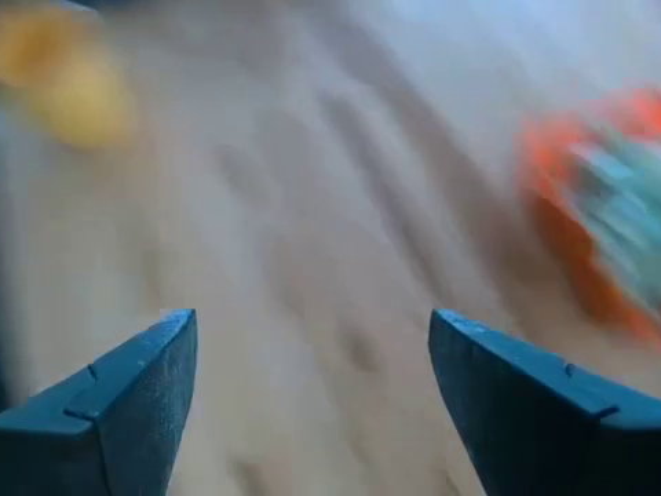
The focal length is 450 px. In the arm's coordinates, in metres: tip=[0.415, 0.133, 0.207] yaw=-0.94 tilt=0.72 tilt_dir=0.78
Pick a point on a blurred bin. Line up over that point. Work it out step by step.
Blurred bin: at (621, 207)
Where the gripper would land: (332, 383)
Error right in the image ≈ 0.183 m
Error up in the image ≈ 0.099 m
Image right, in the arm's axes = (cos(yaw), sin(yaw)) = (cos(-0.94), sin(-0.94)) = (0.590, -0.808)
Image up, in the arm's axes = (-sin(yaw), cos(yaw)) = (0.808, 0.590)
Move = error right * image right + error up * image up = 0.183 * (0.590, -0.808) + 0.099 * (0.808, 0.590) = (0.188, -0.089) m
Target = tip + move = (0.415, 0.133) + (0.188, -0.089) = (0.603, 0.044) m
Distance to move = sqrt(0.188^2 + (-0.089)^2) = 0.208 m
Lined up before moving (within 0.02 m)? 0.208 >= 0.02, so no
